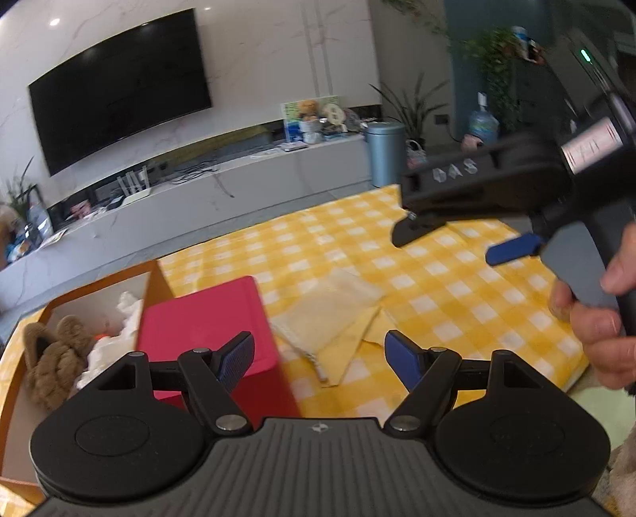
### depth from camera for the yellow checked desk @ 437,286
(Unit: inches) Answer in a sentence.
Looking through the camera, the yellow checked desk @ 437,286 is about 14.7 inches away.

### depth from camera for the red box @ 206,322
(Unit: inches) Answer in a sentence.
Looking through the camera, the red box @ 206,322 is about 8.5 inches away.

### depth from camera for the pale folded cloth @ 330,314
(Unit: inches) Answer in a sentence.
Looking through the camera, the pale folded cloth @ 330,314 is about 14.1 inches away.

